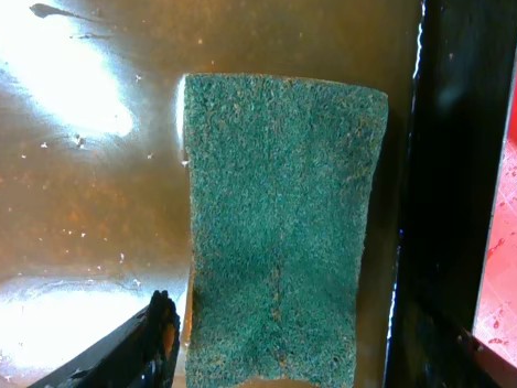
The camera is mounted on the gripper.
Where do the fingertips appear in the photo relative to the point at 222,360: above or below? Above
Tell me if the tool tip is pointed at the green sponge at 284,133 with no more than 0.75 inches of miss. Nope
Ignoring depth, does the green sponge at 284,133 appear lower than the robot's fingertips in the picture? Nope
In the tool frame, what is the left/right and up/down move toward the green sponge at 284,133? Left by 0.1 centimeters and up by 4.5 centimeters
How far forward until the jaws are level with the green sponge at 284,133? About 1.7 centimeters
